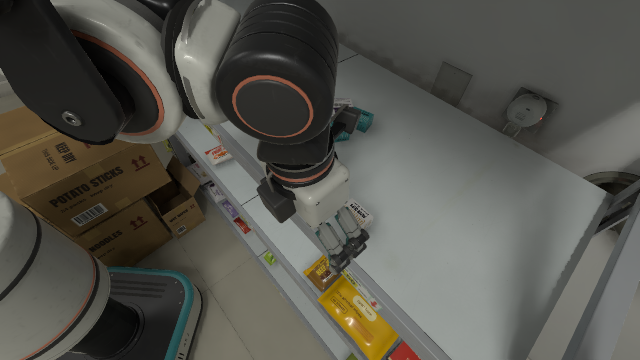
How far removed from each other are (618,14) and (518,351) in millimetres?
581

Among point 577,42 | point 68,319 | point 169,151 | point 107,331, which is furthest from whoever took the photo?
point 169,151

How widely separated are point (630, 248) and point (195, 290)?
1.253 meters

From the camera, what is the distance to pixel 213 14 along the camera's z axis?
0.545 feet

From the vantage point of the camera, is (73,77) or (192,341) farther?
(192,341)

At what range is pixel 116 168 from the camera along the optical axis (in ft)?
3.312

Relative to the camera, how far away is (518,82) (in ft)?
2.118

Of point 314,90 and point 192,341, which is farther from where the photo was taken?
point 192,341

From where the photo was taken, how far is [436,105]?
730 mm

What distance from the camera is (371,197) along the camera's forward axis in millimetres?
537

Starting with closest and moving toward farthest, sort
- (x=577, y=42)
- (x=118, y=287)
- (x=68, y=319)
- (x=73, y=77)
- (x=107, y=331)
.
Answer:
(x=73, y=77), (x=577, y=42), (x=68, y=319), (x=107, y=331), (x=118, y=287)

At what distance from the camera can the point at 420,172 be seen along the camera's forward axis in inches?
22.94

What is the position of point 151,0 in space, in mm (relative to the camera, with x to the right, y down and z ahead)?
(-93, -100, 156)

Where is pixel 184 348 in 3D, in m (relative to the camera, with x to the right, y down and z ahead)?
(-0.500, 0.621, 1.034)

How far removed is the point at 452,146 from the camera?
63.6 centimetres

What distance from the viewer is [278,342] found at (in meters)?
1.164

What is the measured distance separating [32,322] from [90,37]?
2.369ft

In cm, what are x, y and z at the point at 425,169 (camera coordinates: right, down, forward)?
(22.1, -2.2, 58.9)

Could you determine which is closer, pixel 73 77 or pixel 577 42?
pixel 73 77

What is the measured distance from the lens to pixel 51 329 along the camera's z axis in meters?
0.606

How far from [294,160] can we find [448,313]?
35.9cm

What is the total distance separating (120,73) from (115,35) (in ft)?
0.065

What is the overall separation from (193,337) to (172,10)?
1254mm
